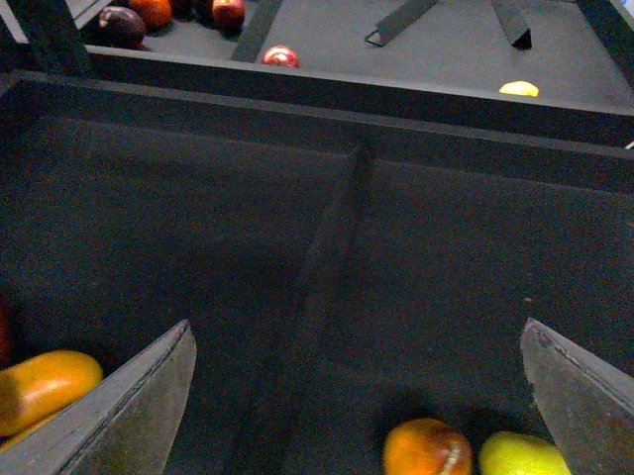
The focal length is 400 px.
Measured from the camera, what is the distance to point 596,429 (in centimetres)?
7.6

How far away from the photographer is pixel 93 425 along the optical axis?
0.07m

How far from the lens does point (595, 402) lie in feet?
0.25

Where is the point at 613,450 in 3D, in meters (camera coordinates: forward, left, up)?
(0.073, -0.055, -0.039)

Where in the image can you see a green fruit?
[521, 457]

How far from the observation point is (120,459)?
0.07 meters

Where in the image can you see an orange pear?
(426, 446)

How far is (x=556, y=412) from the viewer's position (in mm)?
87

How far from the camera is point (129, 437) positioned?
72 mm

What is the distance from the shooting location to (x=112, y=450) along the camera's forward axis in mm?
68

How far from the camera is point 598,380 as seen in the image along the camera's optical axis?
76mm

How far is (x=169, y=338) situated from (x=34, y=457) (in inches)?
1.30

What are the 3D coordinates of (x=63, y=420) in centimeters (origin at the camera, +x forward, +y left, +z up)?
(6.7, 4.3, -3.0)

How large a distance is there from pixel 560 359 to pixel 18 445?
0.10m
